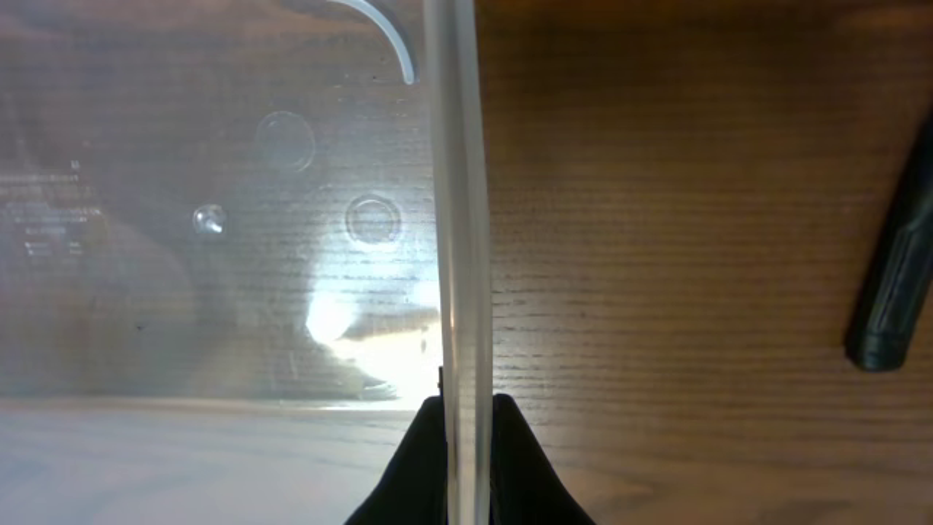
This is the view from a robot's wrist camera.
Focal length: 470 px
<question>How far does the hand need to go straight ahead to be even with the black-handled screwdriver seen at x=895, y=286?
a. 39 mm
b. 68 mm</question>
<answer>b. 68 mm</answer>
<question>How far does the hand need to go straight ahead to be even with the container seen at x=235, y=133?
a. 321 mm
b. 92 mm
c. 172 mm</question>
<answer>b. 92 mm</answer>
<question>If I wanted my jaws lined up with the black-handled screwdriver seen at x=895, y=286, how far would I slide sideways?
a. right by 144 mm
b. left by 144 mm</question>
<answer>a. right by 144 mm</answer>
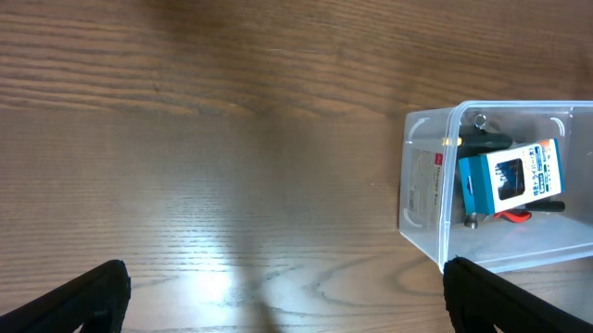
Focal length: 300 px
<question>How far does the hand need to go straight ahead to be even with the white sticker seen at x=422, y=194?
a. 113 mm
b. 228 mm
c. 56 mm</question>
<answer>b. 228 mm</answer>
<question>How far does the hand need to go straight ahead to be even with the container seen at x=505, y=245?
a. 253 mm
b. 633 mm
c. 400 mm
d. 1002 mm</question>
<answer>a. 253 mm</answer>
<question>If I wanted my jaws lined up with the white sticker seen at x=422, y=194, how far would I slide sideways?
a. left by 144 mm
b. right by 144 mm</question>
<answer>b. right by 144 mm</answer>
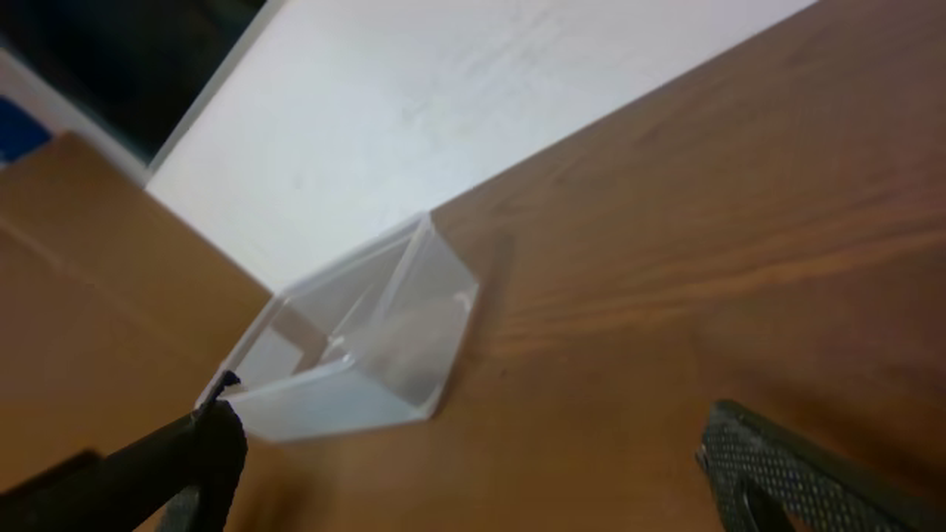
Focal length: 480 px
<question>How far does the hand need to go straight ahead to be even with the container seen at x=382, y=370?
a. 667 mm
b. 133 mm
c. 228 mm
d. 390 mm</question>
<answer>c. 228 mm</answer>
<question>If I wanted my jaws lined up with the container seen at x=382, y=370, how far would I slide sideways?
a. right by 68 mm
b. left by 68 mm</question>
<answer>b. left by 68 mm</answer>
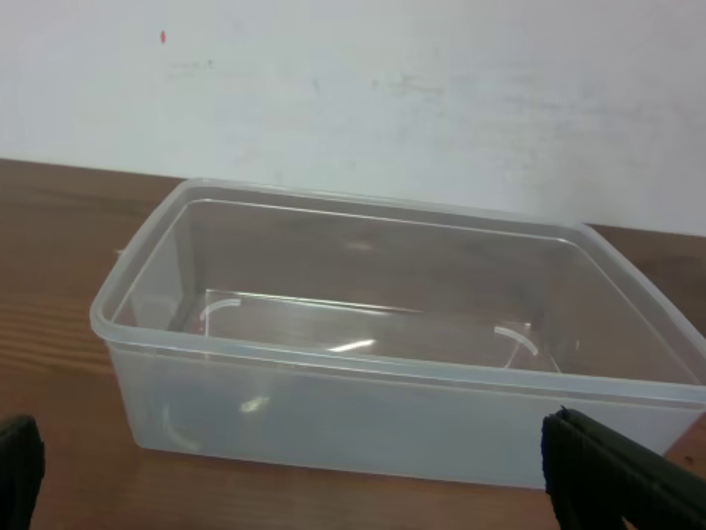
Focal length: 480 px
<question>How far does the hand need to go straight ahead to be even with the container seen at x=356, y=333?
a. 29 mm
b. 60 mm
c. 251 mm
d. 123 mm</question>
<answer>c. 251 mm</answer>
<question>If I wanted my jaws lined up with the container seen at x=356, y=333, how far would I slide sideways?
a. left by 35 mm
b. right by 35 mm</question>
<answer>b. right by 35 mm</answer>
